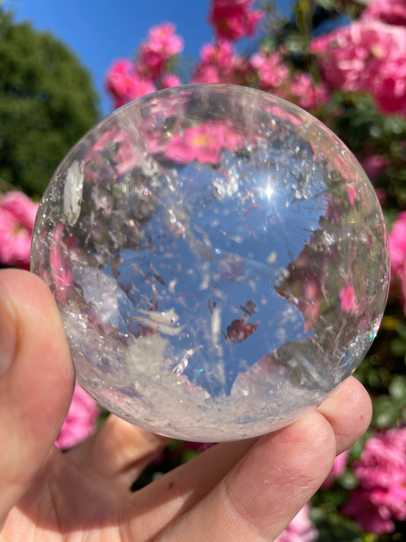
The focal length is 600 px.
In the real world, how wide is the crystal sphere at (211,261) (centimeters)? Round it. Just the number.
7
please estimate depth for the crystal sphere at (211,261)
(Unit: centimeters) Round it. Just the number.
12
